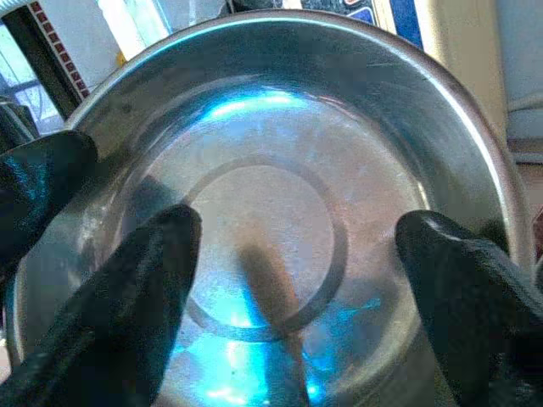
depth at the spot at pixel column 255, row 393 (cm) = 12
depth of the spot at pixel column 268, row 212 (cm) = 14
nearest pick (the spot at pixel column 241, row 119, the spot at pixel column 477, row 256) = spot at pixel column 477, row 256
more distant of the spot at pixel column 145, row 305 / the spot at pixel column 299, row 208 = spot at pixel column 299, row 208
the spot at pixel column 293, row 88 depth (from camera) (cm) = 14
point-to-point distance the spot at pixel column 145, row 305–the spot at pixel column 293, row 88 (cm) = 11
